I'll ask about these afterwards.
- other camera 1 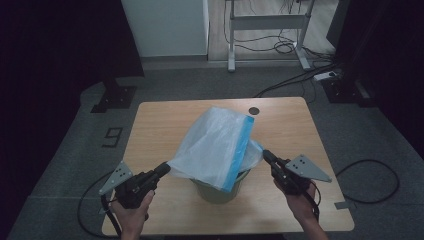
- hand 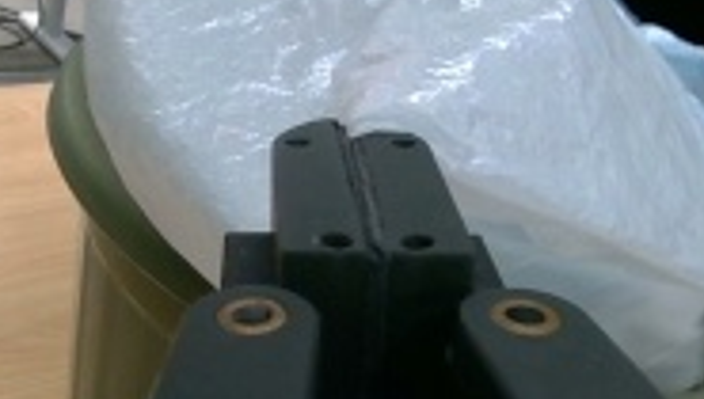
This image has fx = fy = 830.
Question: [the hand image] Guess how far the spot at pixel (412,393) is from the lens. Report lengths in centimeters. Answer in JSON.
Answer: {"value_cm": 9}

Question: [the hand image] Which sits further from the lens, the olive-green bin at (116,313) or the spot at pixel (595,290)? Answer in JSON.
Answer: {"value": "olive-green bin at (116,313)"}

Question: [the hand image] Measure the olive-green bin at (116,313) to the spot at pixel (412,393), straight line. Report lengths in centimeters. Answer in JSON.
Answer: {"value_cm": 12}

